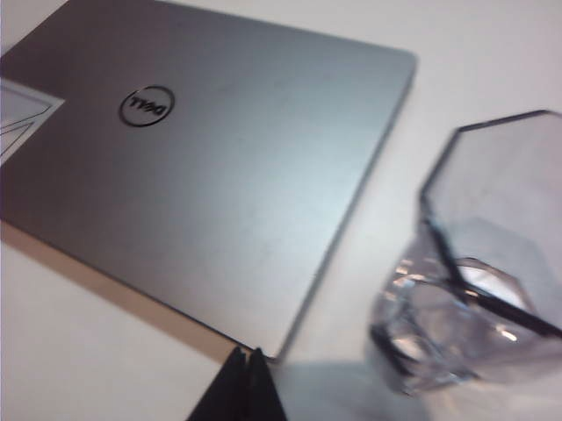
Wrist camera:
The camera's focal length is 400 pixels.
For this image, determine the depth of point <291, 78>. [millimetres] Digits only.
281
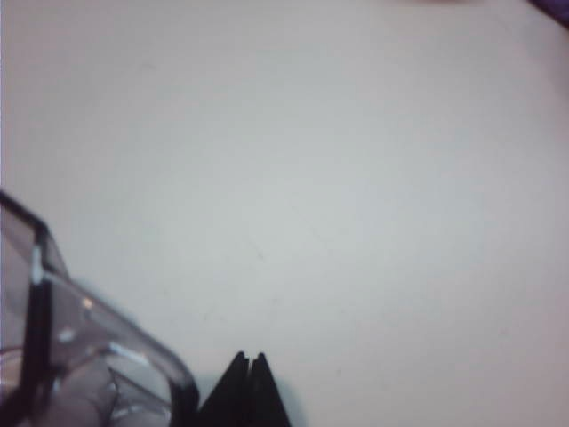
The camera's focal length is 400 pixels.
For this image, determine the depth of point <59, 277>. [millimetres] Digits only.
181
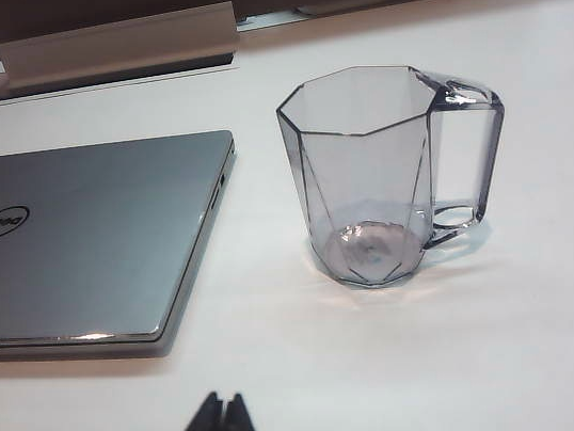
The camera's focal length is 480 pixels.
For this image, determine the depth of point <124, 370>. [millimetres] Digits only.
258
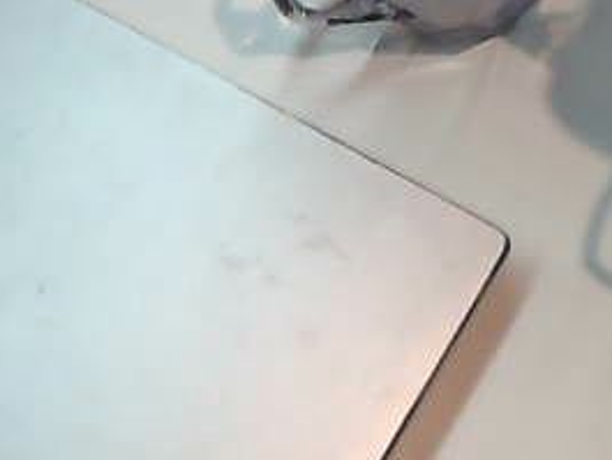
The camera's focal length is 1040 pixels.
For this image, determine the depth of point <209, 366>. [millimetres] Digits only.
294
